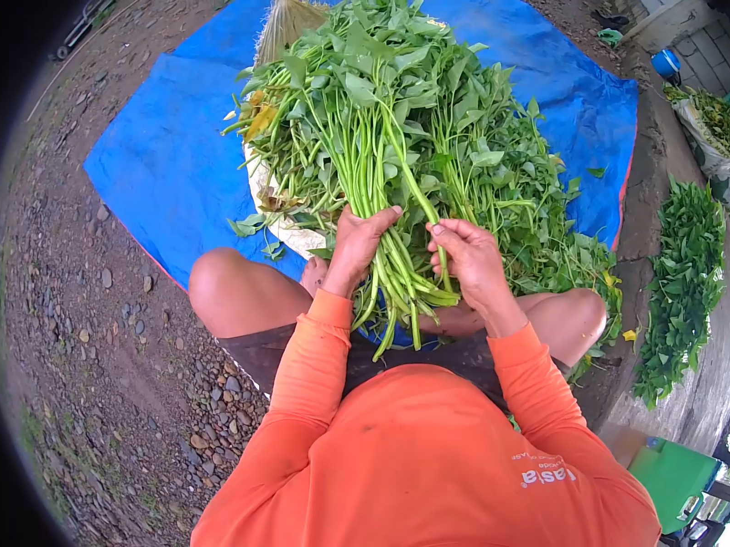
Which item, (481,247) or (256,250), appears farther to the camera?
(256,250)

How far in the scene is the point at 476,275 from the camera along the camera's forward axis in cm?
34.1

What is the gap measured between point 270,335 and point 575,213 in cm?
104.7

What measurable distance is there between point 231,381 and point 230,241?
1.382ft

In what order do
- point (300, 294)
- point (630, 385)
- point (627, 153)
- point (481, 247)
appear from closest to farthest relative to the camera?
1. point (481, 247)
2. point (300, 294)
3. point (630, 385)
4. point (627, 153)

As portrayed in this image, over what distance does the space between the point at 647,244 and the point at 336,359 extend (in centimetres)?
109.5

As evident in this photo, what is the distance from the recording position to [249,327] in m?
0.36

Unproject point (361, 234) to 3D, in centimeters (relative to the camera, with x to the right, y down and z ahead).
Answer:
(-0.6, -5.6, 40.8)

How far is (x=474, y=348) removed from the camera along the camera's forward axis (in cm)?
52.1

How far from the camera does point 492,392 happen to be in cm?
43.4

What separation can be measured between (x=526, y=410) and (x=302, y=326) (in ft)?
1.14

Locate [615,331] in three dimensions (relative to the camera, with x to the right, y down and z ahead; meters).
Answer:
(0.759, 0.179, 0.593)

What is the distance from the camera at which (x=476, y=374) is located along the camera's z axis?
1.515ft

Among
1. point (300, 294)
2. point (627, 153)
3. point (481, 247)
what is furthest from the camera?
point (627, 153)

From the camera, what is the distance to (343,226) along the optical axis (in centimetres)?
43.4

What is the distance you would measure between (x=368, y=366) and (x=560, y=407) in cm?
31.0

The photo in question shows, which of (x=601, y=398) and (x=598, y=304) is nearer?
(x=598, y=304)

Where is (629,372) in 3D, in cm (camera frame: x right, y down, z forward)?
(78.5, 30.5, 52.3)

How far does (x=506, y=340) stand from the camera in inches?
13.37

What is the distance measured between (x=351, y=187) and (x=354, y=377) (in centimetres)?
30.3

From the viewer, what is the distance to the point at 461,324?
67.1cm

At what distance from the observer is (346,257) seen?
40.3 cm

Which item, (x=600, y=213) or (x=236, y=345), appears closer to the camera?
(x=236, y=345)
